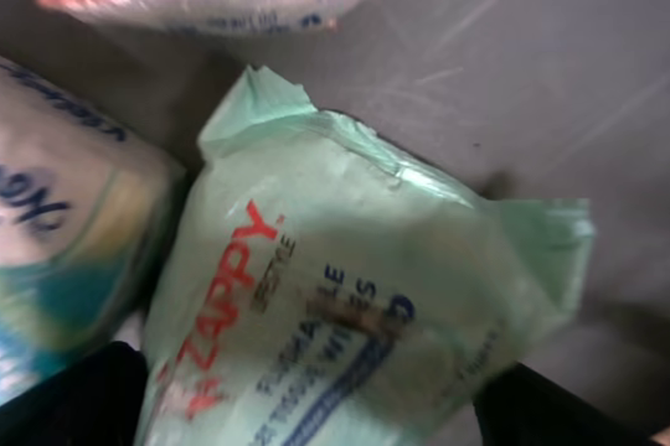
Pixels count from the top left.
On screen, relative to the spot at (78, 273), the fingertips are lower.
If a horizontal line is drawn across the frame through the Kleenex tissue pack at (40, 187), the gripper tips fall below it.
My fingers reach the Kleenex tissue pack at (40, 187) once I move 0.04 m to the left, 0.05 m up and 0.01 m back.
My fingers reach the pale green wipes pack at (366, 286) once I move 0.01 m to the right, 0.03 m up and 0.01 m back.
